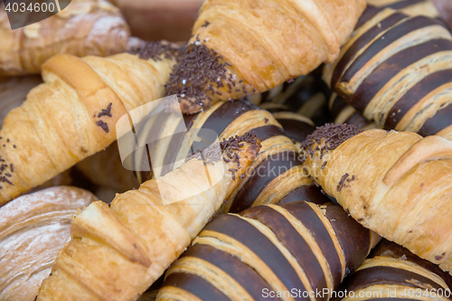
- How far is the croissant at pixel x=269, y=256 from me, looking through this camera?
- Looks like 24.0 cm.
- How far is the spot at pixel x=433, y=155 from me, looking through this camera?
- Looks like 25.1 cm.
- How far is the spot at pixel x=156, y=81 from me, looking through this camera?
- Looks like 32.8 cm.
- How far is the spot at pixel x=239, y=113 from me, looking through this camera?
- Looks like 30.7 cm.
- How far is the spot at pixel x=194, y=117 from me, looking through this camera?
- Looks like 31.1 cm.
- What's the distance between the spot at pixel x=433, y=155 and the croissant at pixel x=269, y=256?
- About 10.2 cm, straight-line.
